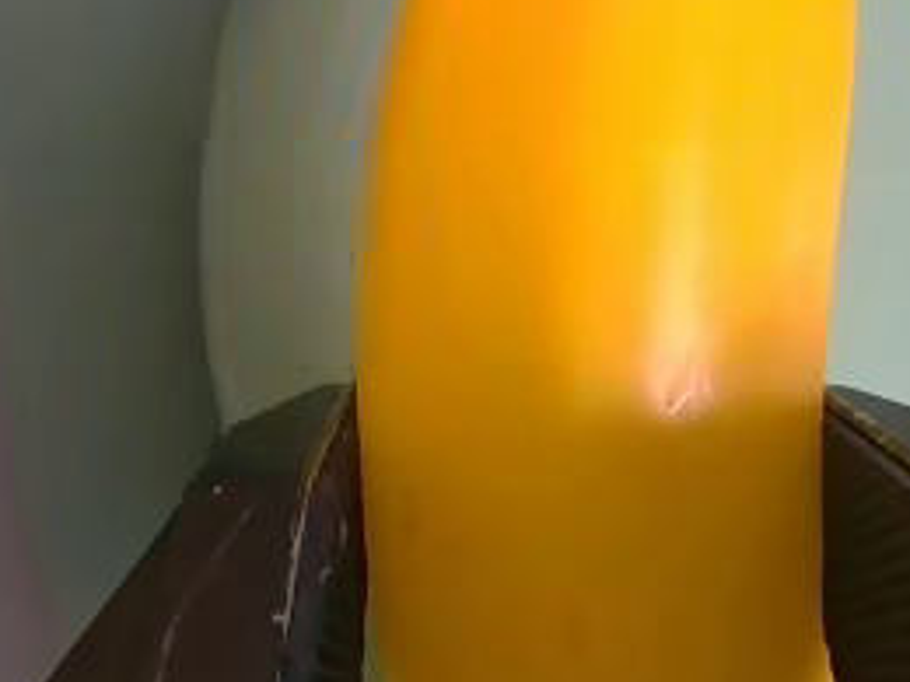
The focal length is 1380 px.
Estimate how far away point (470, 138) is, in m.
0.091
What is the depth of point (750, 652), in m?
0.090
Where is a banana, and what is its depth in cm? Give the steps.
Position in the image: (614, 124)
Edges: (363, 417), (821, 400)
Size in the image = sqrt((821 - 363)**2 + (417 - 400)**2) = 458 px
Physical size ~ 3.2 cm
Distance from the camera = focal length * physical size / size in the image = 1380 * 3.2 / 458 = 9.6 cm
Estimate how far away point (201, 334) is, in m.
0.124
